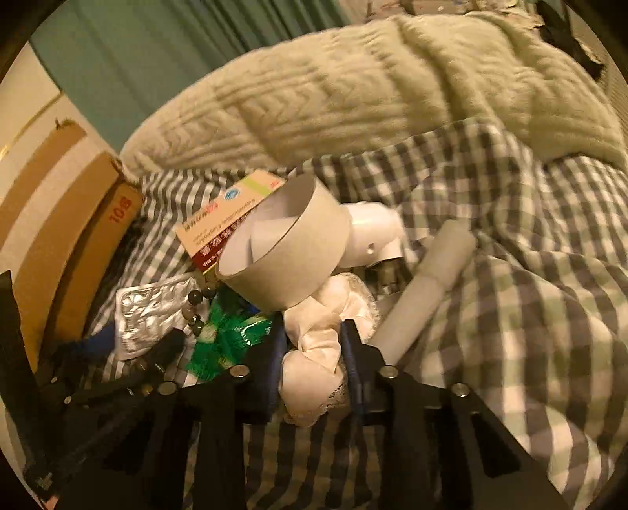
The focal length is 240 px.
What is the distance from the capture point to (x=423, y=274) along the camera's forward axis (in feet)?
0.373

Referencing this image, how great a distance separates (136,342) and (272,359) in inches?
5.61

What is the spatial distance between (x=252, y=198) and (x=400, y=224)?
118mm

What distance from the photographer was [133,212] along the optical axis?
0.663 ft

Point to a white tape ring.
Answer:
[286, 243]

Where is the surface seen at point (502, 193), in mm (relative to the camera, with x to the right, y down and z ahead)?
(122, -44, 114)

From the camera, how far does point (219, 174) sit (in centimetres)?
24.3

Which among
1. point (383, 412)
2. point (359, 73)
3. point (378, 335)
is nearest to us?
point (383, 412)

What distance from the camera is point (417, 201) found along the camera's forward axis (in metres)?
0.162

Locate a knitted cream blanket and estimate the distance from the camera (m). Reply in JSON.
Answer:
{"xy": [373, 86], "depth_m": 0.154}

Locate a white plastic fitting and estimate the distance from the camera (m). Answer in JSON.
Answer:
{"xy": [373, 235], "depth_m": 0.144}

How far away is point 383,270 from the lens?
0.507 ft

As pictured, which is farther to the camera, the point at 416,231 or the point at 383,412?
the point at 416,231

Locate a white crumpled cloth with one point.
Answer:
[314,353]

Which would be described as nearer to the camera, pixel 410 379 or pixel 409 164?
pixel 410 379

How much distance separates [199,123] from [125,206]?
12.6 centimetres

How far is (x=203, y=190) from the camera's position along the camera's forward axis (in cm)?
24.1

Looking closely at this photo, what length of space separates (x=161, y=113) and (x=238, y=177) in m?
0.195

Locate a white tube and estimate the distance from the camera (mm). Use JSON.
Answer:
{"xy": [428, 286], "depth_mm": 110}

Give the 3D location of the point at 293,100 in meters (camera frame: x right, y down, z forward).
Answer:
(-0.018, -0.147, 0.183)

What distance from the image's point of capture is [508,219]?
10.7 cm

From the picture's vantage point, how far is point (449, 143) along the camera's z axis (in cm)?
14.5
